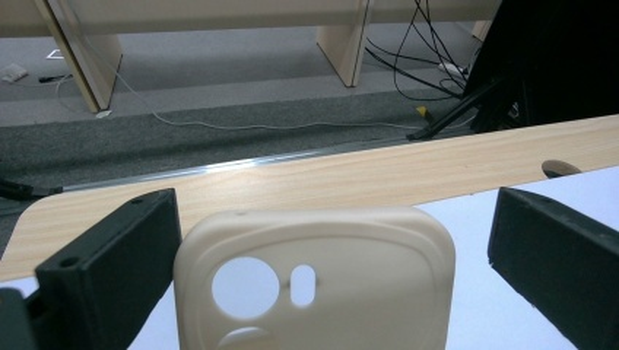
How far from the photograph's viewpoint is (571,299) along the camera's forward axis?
0.228 feet

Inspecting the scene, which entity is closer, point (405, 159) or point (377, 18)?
point (405, 159)

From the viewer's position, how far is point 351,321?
79 millimetres

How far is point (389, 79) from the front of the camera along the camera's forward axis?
1.739 m

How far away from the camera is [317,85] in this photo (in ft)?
5.465

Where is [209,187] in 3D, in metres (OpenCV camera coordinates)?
(-0.101, 0.012, 0.322)

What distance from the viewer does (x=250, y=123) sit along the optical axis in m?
1.414

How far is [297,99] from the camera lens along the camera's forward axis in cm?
156.2

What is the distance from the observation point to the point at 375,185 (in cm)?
33.4

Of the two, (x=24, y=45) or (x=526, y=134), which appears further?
(x=24, y=45)

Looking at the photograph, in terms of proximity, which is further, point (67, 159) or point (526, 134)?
point (67, 159)

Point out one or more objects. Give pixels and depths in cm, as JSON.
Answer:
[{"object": "cream phone case", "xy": [314, 282], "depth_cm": 7.7}]

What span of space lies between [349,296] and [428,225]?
0.086 feet

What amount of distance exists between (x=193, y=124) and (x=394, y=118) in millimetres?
920

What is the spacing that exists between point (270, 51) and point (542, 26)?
1.342 metres

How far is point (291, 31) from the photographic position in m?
2.113

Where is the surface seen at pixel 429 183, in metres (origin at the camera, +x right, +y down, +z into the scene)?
(0.130, 0.008, 0.341)

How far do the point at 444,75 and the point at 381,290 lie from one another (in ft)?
6.511
